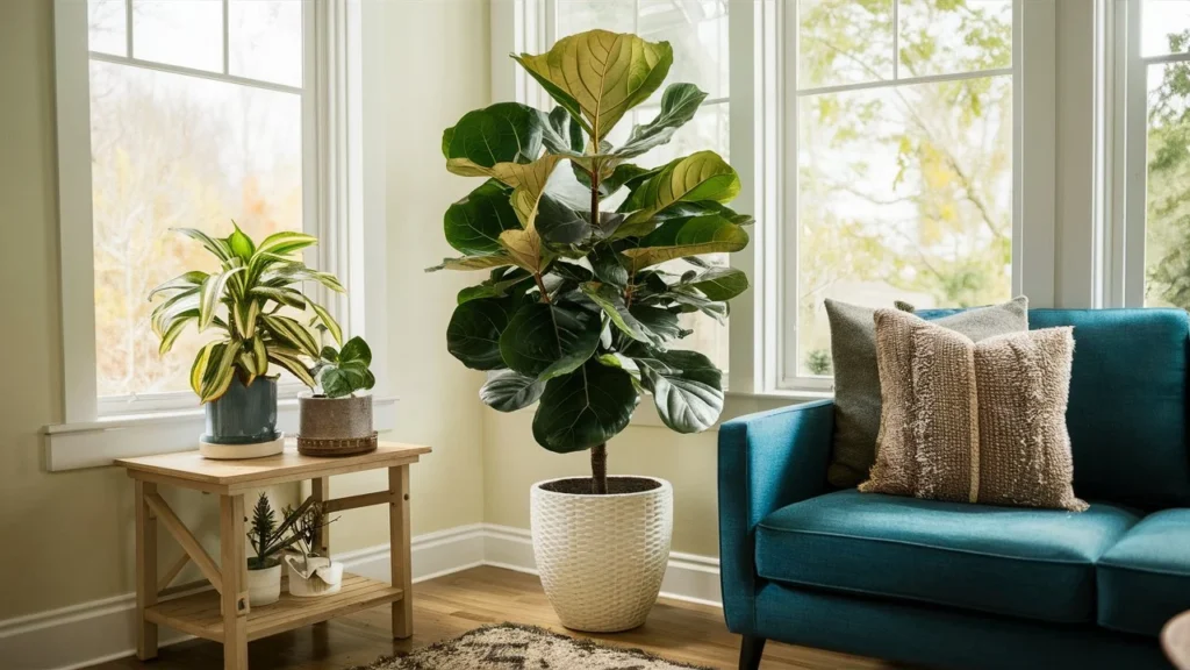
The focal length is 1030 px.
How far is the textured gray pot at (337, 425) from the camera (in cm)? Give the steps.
Opposite edges: (297, 432), (377, 432)
Real size ≈ 22.1 cm
Size in the image = 377 − 297 = 80 px
Distance from the camera = focal length × real size ÷ size in the image = 1030 × 22.1 ÷ 80 = 284.5 cm
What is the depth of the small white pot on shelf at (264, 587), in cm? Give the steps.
Opposite edges: (264, 567), (264, 605)
Real size ≈ 10.3 cm
Size in the image = 605 − 567 = 38 px
Distance from the camera = focal length × real size ÷ size in the image = 1030 × 10.3 ÷ 38 = 279.2 cm
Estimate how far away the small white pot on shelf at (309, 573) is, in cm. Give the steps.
Opposite edges: (287, 575), (342, 575)
Real size ≈ 15.2 cm
Size in the image = 342 − 287 = 55 px
Distance from the camera = focal length × real size ÷ size in the image = 1030 × 15.2 ÷ 55 = 284.7 cm
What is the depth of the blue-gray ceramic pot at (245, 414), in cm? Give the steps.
Opposite edges: (205, 408), (277, 408)
Real size ≈ 19.1 cm
Size in the image = 277 − 205 = 72 px
Distance from the camera = focal length × real size ÷ size in the image = 1030 × 19.1 ÷ 72 = 273.2 cm
